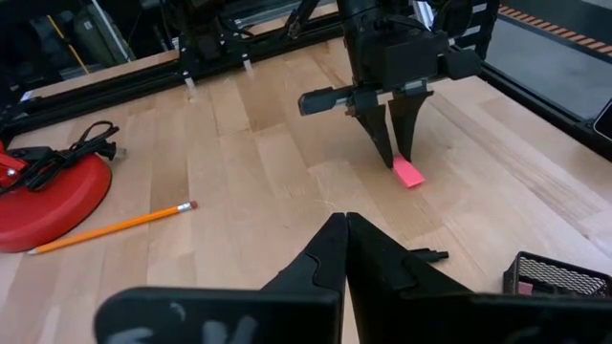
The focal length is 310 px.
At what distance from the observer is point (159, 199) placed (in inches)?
14.54

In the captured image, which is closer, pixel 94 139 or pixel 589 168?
pixel 589 168

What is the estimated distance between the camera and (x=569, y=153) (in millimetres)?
325

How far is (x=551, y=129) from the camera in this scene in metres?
0.352

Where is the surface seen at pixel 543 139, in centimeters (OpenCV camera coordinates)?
(26.3, -4.0, 34.4)

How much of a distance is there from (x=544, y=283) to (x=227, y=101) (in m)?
0.455

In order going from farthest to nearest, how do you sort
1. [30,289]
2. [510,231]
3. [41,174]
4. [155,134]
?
[155,134] > [41,174] > [30,289] > [510,231]

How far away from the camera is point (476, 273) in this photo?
25.4cm

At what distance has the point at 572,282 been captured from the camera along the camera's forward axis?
217mm

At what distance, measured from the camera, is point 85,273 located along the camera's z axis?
31.1cm

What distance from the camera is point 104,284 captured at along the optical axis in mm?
299

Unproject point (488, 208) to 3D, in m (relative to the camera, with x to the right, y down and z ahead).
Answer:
(0.171, 0.032, 0.294)

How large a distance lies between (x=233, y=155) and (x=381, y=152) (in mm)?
189

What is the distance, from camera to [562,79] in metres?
1.658

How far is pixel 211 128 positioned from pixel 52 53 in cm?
230.9

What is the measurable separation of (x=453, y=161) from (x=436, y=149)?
0.083 feet

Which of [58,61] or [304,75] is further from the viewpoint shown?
[58,61]

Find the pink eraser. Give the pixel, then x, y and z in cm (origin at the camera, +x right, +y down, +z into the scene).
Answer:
(407, 172), at (10.7, -0.3, 33.5)
